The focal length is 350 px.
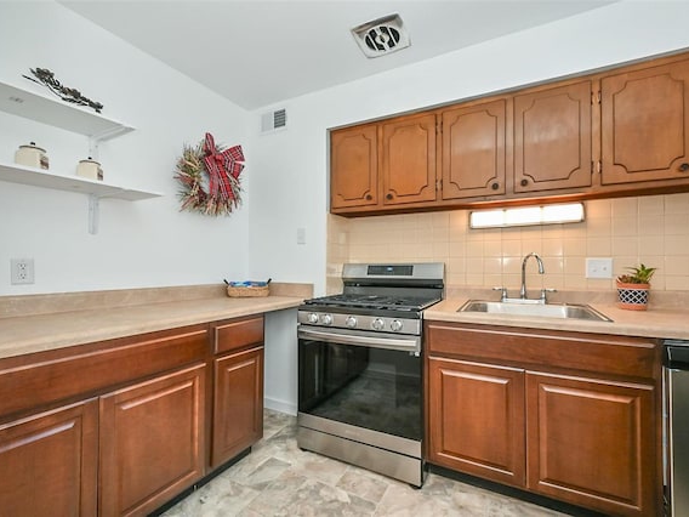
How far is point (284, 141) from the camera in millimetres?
2762

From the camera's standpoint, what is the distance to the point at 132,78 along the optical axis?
2087 mm

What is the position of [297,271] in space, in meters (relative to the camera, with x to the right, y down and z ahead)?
(-0.36, 0.10, 2.68)

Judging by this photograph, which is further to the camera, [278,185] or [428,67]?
[278,185]

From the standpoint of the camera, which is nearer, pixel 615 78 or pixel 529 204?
pixel 615 78

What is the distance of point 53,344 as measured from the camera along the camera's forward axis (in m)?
1.18

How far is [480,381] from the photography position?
1734mm

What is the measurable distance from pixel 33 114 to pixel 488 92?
7.62ft

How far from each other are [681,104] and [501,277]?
3.96 feet

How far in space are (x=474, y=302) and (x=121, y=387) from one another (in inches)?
75.2

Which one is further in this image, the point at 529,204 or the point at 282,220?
the point at 282,220

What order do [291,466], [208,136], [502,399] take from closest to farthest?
[502,399], [291,466], [208,136]

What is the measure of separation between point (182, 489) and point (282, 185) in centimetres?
203

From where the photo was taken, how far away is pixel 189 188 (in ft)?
7.82

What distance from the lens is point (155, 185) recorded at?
2.22 meters

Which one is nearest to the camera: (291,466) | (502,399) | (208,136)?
(502,399)

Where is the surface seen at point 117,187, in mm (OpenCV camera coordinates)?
(-1114, -348, 1715)

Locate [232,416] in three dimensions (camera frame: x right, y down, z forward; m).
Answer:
(-0.61, 0.86, 1.89)

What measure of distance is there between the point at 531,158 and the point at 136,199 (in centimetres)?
229

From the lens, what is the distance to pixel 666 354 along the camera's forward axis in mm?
1369

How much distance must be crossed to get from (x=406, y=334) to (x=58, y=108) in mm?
1930

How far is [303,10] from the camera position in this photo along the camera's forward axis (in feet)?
5.95

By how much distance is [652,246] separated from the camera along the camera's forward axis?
6.38 ft
